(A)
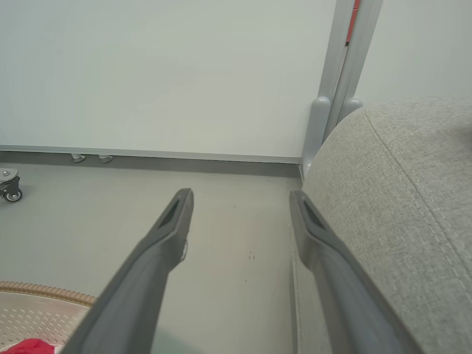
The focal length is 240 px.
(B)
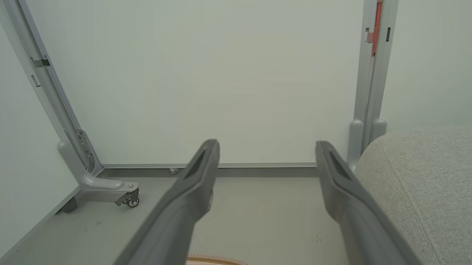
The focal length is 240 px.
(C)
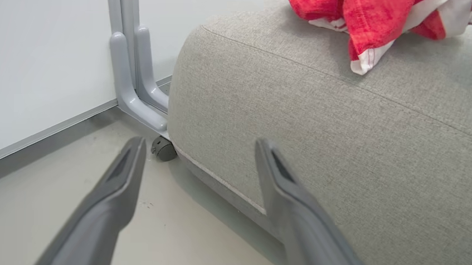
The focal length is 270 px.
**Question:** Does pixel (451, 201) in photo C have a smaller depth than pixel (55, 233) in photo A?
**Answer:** yes

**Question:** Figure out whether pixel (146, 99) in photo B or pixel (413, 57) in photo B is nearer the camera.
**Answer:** pixel (413, 57) in photo B

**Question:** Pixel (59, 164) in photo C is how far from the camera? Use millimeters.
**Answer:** 540 millimetres

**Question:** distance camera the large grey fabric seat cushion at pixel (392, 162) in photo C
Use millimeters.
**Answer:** 285 millimetres

